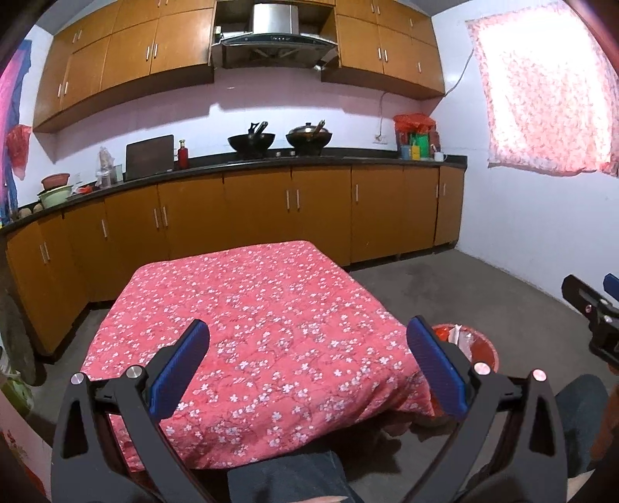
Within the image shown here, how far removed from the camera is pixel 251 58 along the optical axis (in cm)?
128.8

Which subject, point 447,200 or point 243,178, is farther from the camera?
point 447,200

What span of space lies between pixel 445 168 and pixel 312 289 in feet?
5.757

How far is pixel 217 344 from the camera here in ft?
1.064

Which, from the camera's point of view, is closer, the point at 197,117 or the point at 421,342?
the point at 421,342

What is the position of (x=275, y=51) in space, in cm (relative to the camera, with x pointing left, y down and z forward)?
(23.6, -140.8, 123.0)

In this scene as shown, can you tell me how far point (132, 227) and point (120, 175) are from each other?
60.8 cm

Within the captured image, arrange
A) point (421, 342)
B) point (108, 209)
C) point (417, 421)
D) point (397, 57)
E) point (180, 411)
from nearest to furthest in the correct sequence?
point (421, 342)
point (180, 411)
point (417, 421)
point (108, 209)
point (397, 57)

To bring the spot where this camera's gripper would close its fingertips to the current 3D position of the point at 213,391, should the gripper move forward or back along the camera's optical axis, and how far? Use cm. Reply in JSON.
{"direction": "forward", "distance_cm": 10.9}

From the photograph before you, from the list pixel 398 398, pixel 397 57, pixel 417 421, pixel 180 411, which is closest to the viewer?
pixel 180 411

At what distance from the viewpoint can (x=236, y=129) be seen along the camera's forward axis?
160.8 cm

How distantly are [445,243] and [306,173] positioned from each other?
4.970 ft

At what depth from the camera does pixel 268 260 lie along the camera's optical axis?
629mm

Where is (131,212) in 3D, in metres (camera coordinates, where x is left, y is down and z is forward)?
(1.011, -0.223, 1.068)

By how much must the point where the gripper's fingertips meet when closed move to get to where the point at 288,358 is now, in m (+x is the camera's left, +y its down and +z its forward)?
(0.028, 0.110, 0.170)

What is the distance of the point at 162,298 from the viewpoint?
1.460 ft

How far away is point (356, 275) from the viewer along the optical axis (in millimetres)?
1616

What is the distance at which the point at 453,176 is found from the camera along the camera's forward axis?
1.673 meters

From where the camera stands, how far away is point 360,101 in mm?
1816

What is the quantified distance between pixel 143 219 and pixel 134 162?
0.686 meters

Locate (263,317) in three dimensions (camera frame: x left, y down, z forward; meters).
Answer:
(0.078, 0.112, 0.392)

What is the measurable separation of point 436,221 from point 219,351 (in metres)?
1.918

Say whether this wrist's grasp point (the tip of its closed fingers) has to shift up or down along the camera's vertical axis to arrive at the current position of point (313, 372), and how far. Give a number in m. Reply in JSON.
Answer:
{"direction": "down", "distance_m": 0.118}

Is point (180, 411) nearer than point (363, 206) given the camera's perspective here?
Yes

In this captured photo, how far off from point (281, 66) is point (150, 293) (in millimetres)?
1947

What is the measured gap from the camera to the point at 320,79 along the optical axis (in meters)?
1.656

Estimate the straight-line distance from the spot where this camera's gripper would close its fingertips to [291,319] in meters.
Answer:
0.269
